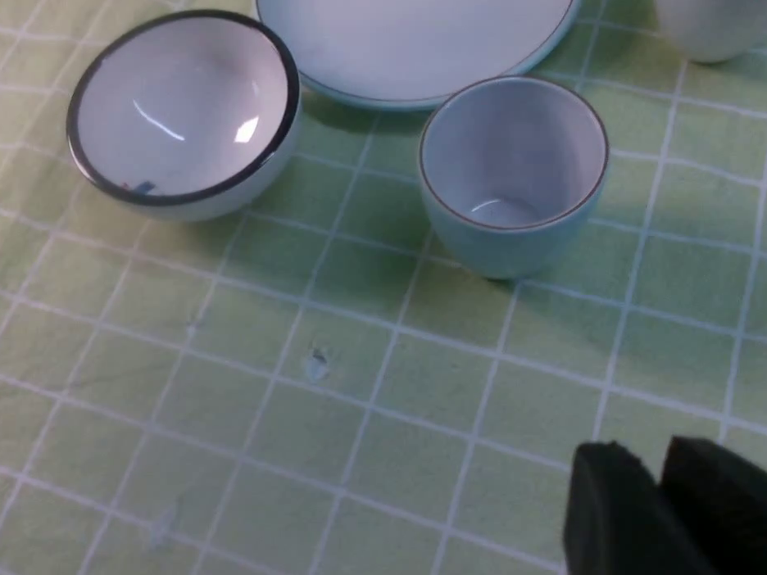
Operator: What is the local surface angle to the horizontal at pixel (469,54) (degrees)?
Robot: 5 degrees.
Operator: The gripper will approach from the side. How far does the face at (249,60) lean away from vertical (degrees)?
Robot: 40 degrees.
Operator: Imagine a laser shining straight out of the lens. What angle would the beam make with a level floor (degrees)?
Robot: 65 degrees.
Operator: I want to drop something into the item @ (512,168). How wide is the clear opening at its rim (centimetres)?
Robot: 7 centimetres.
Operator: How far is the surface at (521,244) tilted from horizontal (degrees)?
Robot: 86 degrees.
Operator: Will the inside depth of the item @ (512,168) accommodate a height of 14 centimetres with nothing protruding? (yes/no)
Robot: No.
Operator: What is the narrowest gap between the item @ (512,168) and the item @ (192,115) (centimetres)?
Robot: 7 centimetres.
